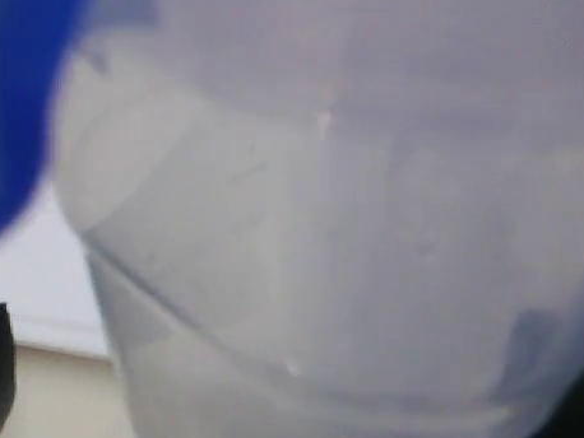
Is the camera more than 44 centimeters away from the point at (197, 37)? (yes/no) No
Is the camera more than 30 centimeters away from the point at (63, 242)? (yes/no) No
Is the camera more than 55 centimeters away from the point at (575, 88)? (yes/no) No
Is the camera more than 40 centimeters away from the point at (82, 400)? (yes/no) No
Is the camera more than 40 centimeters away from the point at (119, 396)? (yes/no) No
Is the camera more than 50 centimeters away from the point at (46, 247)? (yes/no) No
